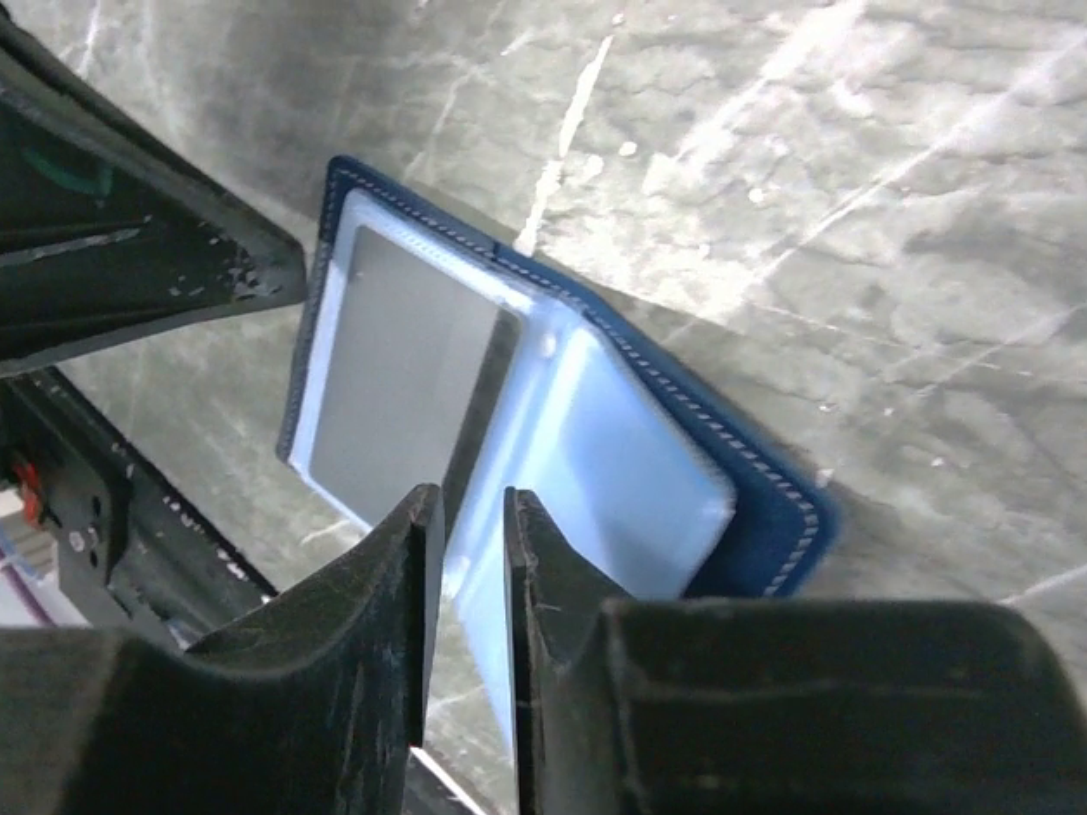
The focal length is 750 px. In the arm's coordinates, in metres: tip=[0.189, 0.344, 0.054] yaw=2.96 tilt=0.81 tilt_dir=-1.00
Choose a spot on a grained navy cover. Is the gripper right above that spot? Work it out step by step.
Grained navy cover: pixel (781, 532)
Where the gripper would land: (561, 455)
Error right in the image ≈ 0.049 m
Error up in the image ≈ -0.009 m
Image right, in the arm's axes = (cos(yaw), sin(yaw)) = (cos(2.96), sin(2.96)) = (-0.984, 0.181)
Image up, in the arm's axes = (-sin(yaw), cos(yaw)) = (-0.181, -0.984)
Move = error right × image right + error up × image up = 0.049 × (-0.984, 0.181) + (-0.009) × (-0.181, -0.984) = (-0.047, 0.018) m
Goal = tip + move = (0.189, 0.344) + (-0.047, 0.018) = (0.142, 0.362) m
Distance to move = √((-0.047)² + 0.018²) = 0.050 m
Lined up (within 0.02 m)? 0.050 ≥ 0.02, so no
